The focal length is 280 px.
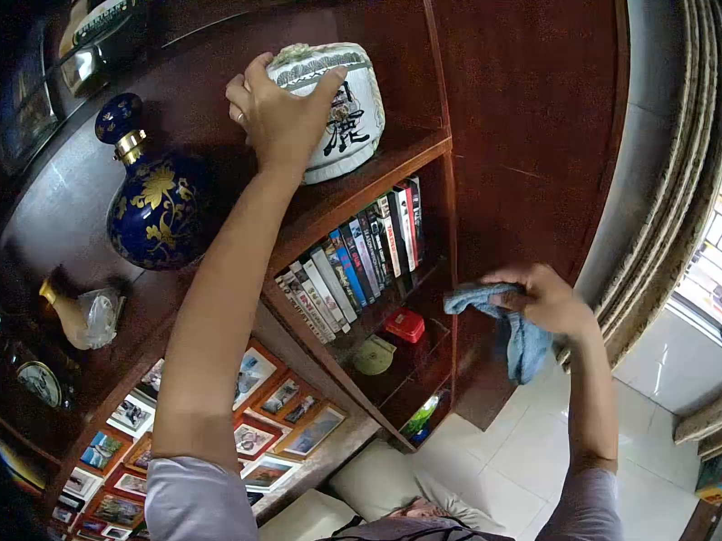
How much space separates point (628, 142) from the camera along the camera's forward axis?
25.12 inches

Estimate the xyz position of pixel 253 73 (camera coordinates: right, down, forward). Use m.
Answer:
(-0.118, -0.202, 0.220)

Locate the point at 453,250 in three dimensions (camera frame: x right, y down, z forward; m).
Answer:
(0.199, -0.043, 0.575)

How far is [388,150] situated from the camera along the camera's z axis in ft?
1.224

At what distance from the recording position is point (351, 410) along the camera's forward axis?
1011mm

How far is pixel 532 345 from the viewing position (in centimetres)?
30.1

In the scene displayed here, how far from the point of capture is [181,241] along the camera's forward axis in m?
0.250

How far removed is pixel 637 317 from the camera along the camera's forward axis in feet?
2.637

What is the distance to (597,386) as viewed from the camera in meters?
0.214

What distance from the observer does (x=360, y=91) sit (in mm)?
280

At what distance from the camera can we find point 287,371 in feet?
2.161

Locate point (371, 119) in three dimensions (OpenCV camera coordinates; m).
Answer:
(0.009, -0.188, 0.310)
